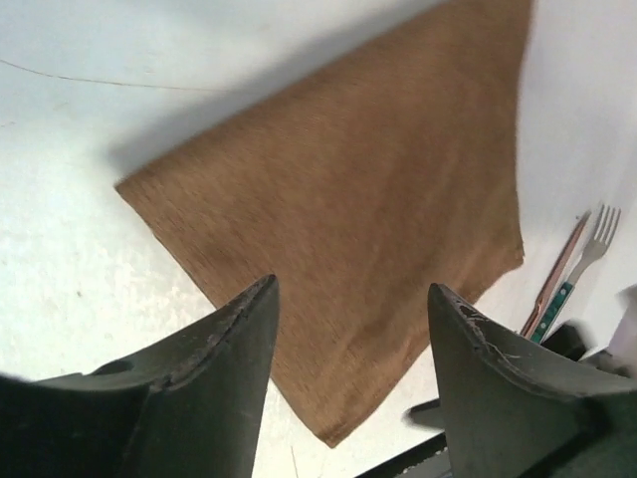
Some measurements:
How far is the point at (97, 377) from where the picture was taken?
0.071 meters
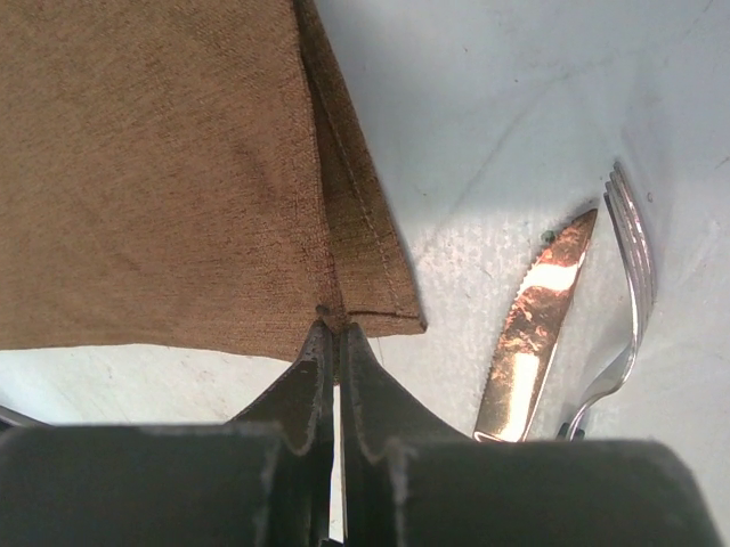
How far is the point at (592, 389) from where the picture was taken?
0.168 meters
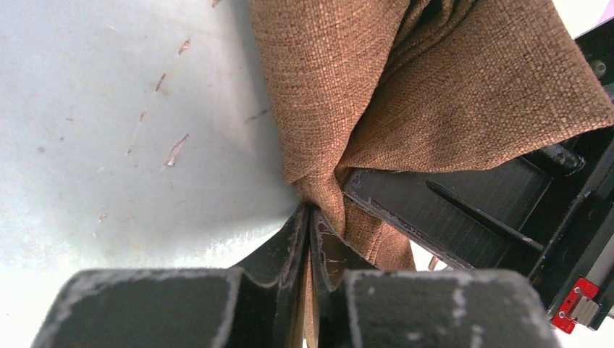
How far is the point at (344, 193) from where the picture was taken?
0.140 meters
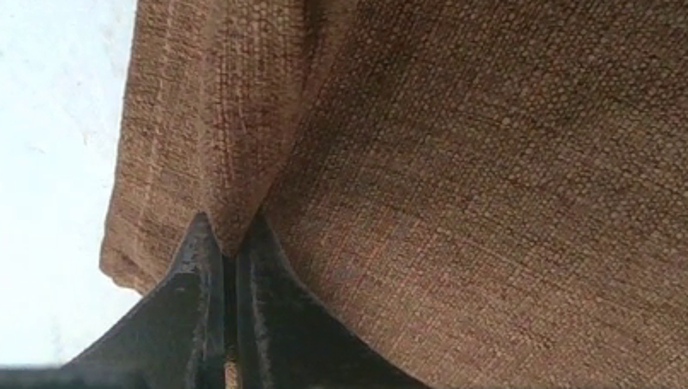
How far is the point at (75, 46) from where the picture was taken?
0.167 meters
